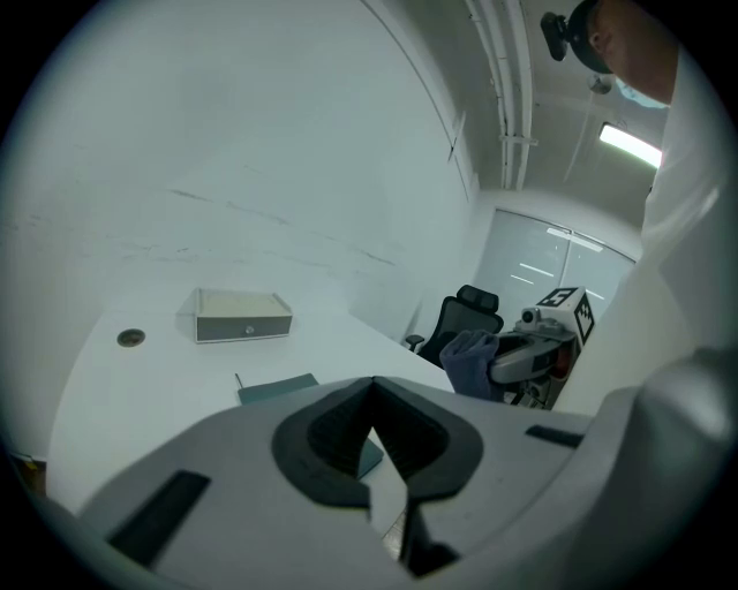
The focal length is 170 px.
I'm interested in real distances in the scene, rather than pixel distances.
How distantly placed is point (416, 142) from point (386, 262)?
609mm

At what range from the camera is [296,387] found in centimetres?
26.4

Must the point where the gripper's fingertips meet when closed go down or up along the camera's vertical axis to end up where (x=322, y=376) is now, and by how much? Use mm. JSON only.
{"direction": "down", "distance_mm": 115}

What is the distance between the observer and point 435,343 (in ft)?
3.71

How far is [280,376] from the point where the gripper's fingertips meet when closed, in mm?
265

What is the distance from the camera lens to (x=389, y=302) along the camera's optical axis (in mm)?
976

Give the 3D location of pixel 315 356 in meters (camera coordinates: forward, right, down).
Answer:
(0.382, -0.125, 0.149)

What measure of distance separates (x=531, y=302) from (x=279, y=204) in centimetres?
234.8

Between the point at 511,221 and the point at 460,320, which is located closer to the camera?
the point at 460,320

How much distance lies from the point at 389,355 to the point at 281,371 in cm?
30.3

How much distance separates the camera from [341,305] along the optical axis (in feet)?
2.33

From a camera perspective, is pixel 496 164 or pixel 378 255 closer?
pixel 378 255

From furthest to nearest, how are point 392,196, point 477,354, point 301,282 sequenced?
point 392,196, point 301,282, point 477,354

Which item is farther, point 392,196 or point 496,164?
point 496,164

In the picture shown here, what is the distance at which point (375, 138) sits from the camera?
0.50 meters

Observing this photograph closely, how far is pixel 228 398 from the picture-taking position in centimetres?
19.2

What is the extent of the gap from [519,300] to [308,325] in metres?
2.16

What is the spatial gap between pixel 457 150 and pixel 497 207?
1174 millimetres

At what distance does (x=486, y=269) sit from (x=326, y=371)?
83.98 inches

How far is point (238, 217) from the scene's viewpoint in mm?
336

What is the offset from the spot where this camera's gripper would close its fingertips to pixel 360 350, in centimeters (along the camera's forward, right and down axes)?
(36.5, -3.2, 11.0)

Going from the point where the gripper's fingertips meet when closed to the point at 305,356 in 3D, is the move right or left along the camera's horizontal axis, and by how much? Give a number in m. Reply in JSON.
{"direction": "left", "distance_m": 0.153}

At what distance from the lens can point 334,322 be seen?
611 millimetres

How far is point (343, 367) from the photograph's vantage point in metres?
0.38

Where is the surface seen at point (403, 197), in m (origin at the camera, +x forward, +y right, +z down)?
(0.738, 0.158, -0.443)

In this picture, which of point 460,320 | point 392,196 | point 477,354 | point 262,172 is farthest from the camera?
point 460,320

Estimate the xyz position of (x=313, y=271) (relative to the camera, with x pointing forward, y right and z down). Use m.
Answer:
(0.554, -0.184, -0.072)
